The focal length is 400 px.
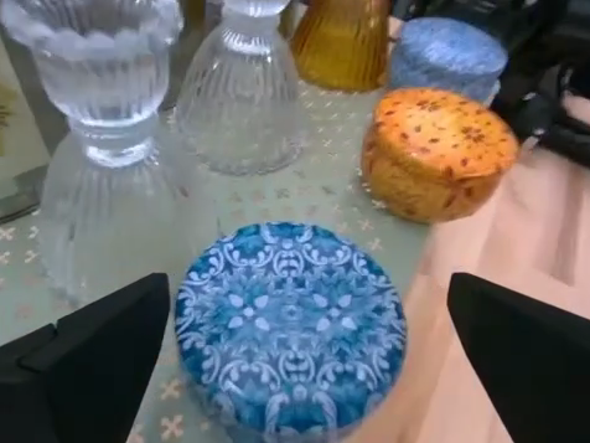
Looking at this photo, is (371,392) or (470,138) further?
(470,138)

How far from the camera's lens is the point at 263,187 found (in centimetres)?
19.1

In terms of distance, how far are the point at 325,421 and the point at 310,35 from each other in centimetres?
22.5

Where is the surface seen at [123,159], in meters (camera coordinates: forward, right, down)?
(0.114, -0.050, -0.018)

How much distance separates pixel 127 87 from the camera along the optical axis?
3.70 inches

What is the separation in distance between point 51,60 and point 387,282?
0.355 ft

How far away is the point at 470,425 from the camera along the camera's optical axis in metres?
0.295

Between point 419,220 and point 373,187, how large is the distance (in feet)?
0.086

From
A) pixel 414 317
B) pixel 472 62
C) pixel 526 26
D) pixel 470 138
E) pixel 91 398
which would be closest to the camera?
pixel 91 398

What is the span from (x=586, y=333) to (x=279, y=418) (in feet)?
0.220

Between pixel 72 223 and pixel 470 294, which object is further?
pixel 72 223

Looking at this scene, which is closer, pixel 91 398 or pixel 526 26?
pixel 91 398

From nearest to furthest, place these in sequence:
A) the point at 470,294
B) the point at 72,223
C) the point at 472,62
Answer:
the point at 470,294 < the point at 72,223 < the point at 472,62

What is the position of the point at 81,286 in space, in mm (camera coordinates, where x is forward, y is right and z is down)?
(127, -70, 21)

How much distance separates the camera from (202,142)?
189 millimetres

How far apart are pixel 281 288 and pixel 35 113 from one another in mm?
94

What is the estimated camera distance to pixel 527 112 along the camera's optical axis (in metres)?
0.501

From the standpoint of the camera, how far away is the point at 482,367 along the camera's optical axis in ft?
0.309

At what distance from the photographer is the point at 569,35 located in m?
0.432

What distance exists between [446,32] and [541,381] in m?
0.215

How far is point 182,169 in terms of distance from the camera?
0.137 meters

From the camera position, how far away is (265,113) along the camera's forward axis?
18.9 centimetres

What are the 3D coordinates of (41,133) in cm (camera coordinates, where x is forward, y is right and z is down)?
(12.5, -8.2, -2.8)
